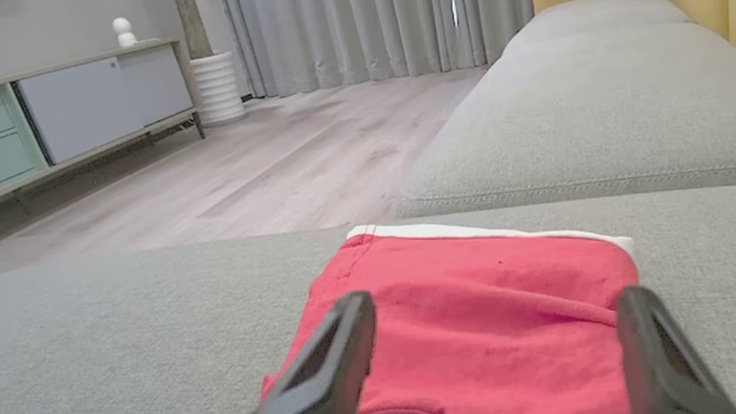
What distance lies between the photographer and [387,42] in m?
3.975

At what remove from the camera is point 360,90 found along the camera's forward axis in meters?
3.792

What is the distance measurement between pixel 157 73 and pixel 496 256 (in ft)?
9.990

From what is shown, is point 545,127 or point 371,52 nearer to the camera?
point 545,127

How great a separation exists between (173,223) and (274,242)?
5.271 ft

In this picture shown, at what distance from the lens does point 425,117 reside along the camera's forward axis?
2.681 meters

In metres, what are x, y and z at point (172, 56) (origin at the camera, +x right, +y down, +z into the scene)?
(-0.920, -0.716, 3.191)

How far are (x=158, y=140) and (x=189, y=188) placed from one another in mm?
1232

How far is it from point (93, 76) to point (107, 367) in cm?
260.5

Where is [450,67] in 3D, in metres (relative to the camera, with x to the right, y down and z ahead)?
(0.533, -0.887, 3.884)

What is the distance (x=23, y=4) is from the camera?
9.613 ft

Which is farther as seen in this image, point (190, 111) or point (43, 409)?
point (190, 111)

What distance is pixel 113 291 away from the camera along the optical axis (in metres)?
0.506

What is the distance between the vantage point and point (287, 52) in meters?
4.209

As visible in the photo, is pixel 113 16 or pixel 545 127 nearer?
pixel 545 127

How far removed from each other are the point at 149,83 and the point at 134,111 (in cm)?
18.3

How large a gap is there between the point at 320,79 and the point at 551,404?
4134mm

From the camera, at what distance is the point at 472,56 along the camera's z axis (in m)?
3.822

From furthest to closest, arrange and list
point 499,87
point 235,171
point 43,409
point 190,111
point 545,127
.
point 190,111, point 235,171, point 499,87, point 545,127, point 43,409

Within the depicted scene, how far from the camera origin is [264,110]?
12.426 feet

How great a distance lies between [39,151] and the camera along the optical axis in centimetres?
247.0

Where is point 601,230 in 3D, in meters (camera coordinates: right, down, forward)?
(0.158, 0.015, 0.389)

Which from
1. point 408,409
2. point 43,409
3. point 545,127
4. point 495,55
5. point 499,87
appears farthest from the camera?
point 495,55
